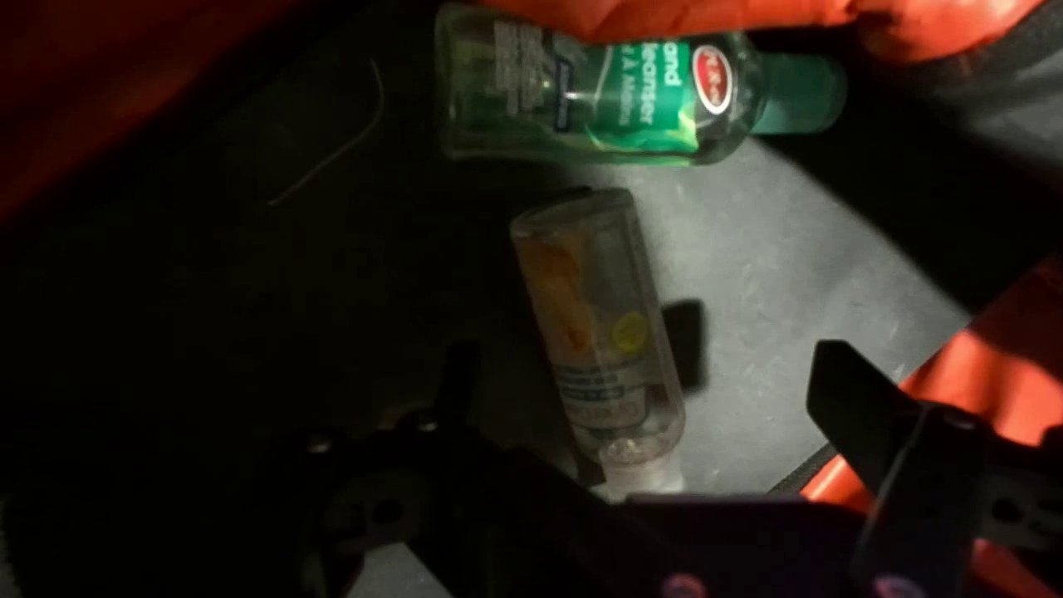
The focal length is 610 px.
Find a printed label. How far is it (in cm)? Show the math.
Pixel: (710, 61)
Opposite edges: (708, 44), (719, 114)
Apparent size = sqrt((719 - 708)**2 + (114 - 44)**2) = 71 px
Actual size ~ 1.8 cm
Depth = focal length * actual size / apparent size = 610 * 1.8 / 71 = 15.5 cm
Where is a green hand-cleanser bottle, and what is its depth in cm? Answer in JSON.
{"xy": [551, 98], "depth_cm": 15.1}
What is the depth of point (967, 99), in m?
0.130
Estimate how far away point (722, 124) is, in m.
0.165
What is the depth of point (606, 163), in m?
0.172
